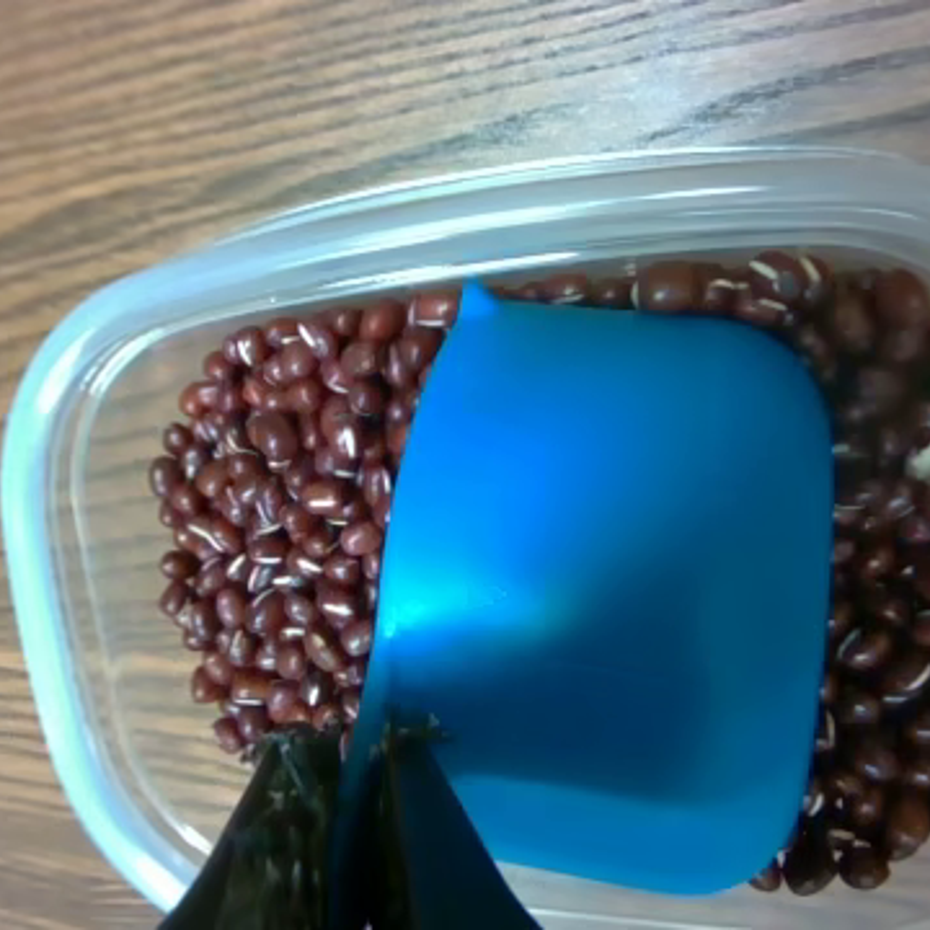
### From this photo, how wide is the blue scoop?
Approximately 5.1 centimetres.

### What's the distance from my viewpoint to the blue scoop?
Approximately 9.0 centimetres.

